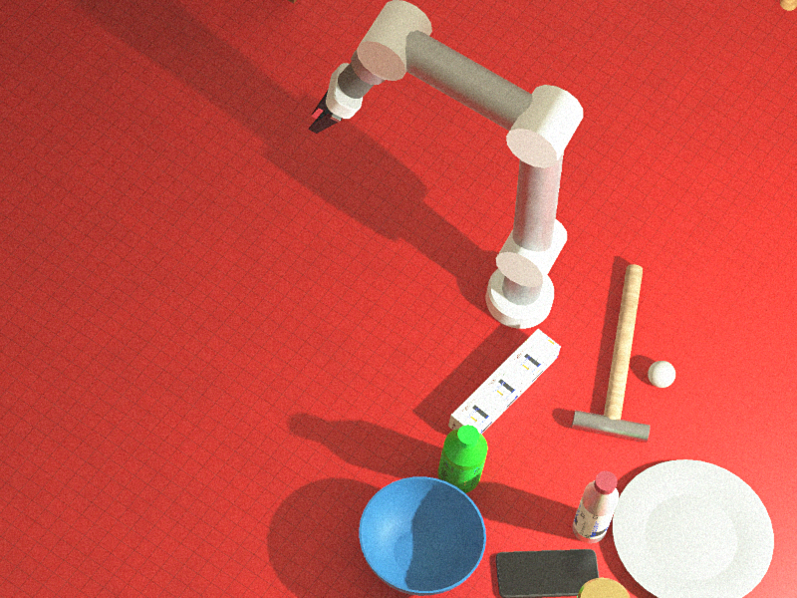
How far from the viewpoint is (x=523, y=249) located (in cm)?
329.1

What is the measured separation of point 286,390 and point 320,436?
8.8 centimetres

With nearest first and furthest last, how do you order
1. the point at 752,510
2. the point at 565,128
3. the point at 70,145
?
the point at 565,128, the point at 752,510, the point at 70,145

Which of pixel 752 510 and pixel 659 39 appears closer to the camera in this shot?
pixel 752 510

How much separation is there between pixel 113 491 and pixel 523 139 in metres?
0.76

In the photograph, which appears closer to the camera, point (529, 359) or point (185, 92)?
point (529, 359)

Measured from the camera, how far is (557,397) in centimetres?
338.6

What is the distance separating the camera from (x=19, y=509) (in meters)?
3.22

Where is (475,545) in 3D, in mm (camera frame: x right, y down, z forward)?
(107, 341, 3213)

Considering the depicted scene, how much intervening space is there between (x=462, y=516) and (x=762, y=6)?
42.49 inches

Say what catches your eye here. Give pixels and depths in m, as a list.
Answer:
- plate (692, 531): 3.289 m
- bottle (596, 508): 3.180 m

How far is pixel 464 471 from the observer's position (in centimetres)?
323.3

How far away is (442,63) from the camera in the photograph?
312.7cm

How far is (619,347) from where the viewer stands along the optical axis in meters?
3.41

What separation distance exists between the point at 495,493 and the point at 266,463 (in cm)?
32.8

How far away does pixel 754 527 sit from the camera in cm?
329.1

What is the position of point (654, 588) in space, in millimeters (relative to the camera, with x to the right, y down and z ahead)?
(354, 401, 3225)

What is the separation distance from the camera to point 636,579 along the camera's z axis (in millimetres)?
3227
